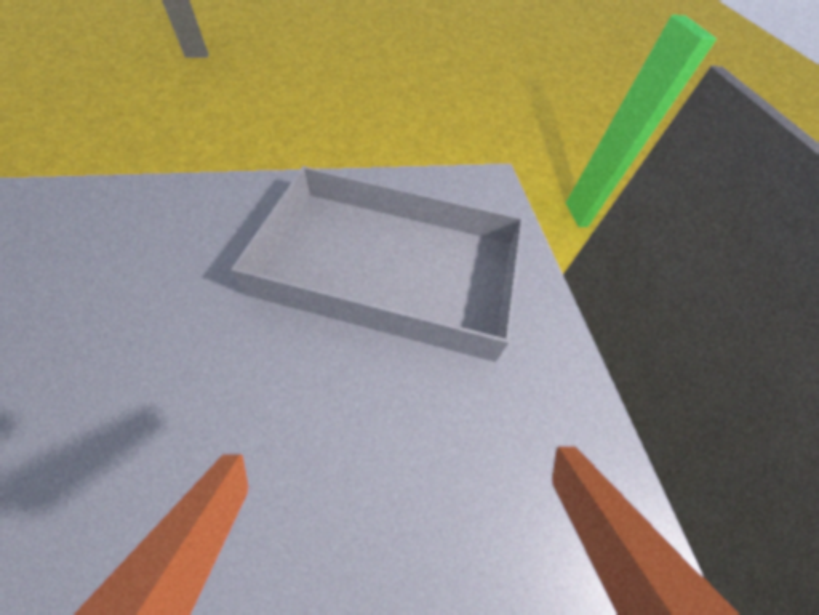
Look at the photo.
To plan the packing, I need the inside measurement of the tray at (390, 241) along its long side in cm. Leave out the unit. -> 31
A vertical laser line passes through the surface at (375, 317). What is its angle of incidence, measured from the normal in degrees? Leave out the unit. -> 90
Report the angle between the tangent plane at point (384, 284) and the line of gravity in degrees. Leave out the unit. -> 90
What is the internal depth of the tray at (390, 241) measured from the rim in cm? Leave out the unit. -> 5
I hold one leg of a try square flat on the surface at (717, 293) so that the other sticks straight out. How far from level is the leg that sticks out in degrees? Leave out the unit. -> 0
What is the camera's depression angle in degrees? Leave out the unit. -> 57
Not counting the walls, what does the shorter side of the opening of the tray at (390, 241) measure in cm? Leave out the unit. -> 19
